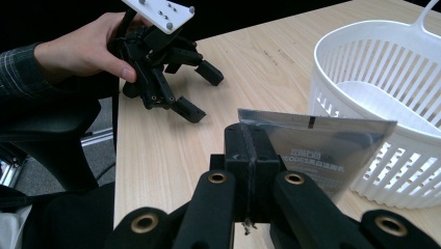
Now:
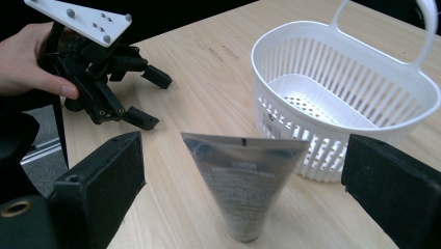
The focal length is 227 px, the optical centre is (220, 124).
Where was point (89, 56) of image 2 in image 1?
[151, 42]
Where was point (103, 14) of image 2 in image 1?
[169, 4]
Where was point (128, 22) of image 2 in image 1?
[191, 14]
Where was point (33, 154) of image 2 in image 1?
[89, 139]
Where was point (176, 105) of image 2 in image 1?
[224, 102]
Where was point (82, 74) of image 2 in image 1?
[142, 60]
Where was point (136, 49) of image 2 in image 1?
[194, 43]
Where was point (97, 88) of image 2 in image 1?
[153, 75]
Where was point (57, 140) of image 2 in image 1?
[110, 129]
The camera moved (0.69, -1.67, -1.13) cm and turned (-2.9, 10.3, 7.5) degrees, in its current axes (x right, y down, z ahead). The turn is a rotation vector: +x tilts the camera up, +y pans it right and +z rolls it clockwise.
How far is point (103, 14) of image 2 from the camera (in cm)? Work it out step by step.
Match in image 1: (169, 4)
Lens distortion: small
With the camera's turn undone = (169, 4) rotated by (2.9, -10.3, -7.5) degrees = (104, -9)
Parallax in y = -9 - 14 = -23 px
Pixels from centre = -9 - 124 = -133 px
Depth = (focal length * move down - pixels from centre * move ahead) / parallax = (227 * (-1.67) - (-133) * (-1.13)) / (-23) = (-379.09 - 150.29) / (-23) = -529.38 / (-23) = 23.0 cm
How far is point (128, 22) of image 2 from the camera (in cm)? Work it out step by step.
Match in image 1: (191, 14)
Lens distortion: small
With the camera's turn undone = (191, 14) rotated by (2.9, -10.3, -7.5) degrees = (130, 2)
Parallax in y = 2 - 22 = -20 px
Pixels from centre = 2 - 124 = -122 px
Depth = (focal length * move down - pixels from centre * move ahead) / parallax = (227 * (-1.67) - (-122) * (-1.13)) / (-20) = (-379.09 - 137.86) / (-20) = -516.95 / (-20) = 25.8 cm
